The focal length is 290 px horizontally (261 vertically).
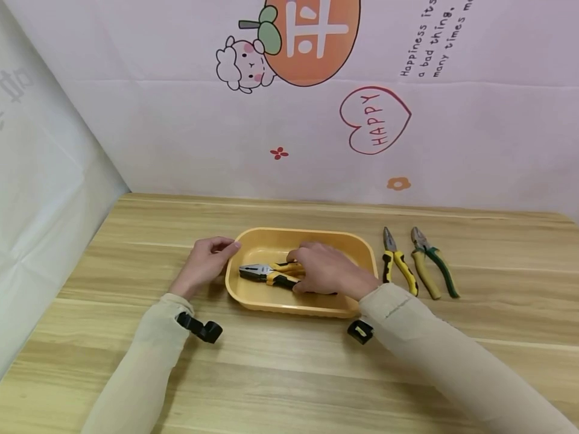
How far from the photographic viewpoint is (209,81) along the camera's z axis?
425mm

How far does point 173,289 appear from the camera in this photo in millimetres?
404

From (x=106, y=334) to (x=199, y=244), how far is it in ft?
0.741

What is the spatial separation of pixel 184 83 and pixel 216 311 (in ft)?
1.366

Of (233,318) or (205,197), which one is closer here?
(233,318)

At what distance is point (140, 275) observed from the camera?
530mm

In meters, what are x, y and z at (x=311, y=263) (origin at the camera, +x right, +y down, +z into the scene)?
(0.030, 0.075, 0.422)

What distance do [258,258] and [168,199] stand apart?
0.300m

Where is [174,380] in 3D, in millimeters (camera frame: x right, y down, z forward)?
(-172, 270, 412)

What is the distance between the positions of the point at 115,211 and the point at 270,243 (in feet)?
1.247

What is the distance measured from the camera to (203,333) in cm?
39.3

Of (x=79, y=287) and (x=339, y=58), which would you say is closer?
(x=339, y=58)

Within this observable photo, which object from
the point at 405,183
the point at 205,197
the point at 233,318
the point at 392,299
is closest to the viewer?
the point at 392,299

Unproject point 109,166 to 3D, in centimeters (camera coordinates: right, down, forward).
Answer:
(-40.4, -12.7, 60.8)

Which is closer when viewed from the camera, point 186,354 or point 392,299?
point 392,299

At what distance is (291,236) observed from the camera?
556 mm

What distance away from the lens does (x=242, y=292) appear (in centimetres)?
50.8

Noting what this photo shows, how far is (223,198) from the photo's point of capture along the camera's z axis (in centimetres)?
67.6

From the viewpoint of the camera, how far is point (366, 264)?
0.560 meters

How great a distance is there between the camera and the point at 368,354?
17.93 inches

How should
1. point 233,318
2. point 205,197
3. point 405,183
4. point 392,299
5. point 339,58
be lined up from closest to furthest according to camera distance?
point 392,299 → point 339,58 → point 233,318 → point 405,183 → point 205,197

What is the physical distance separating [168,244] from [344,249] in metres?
0.358

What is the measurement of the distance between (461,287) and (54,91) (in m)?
0.789
